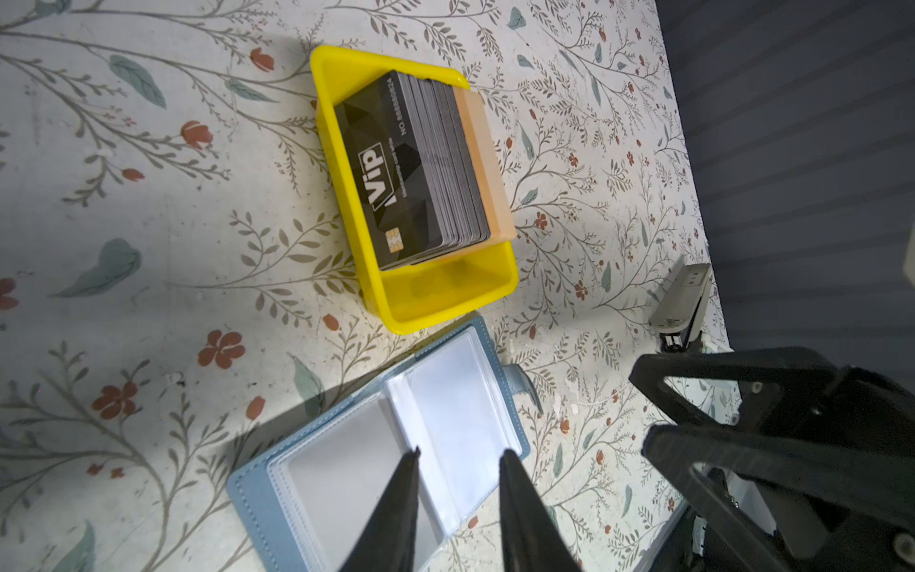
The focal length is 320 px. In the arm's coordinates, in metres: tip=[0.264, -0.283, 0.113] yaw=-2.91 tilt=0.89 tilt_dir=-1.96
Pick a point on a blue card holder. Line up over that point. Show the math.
Blue card holder: pixel (287, 533)
Spot straight below the gripper: (355, 423)
Error right in the image: about -0.028 m
Error up in the image: about -0.041 m
Image right, in the arm's axes = (cos(yaw), sin(yaw)) = (cos(-2.91), sin(-2.91)) = (-0.973, -0.230)
Image up, in the arm's axes = (-sin(yaw), cos(yaw)) = (0.230, -0.973)
Move = error right * image right + error up * image up = -0.028 * (-0.973, -0.230) + (-0.041) * (0.230, -0.973) = (0.018, 0.046) m
Goal = tip + move = (0.264, -0.283) + (0.018, 0.046) = (0.282, -0.237) m
Distance to move = sqrt(0.018^2 + 0.046^2) = 0.049 m
Lined up before moving (within 0.02 m)? 0.049 >= 0.02, so no
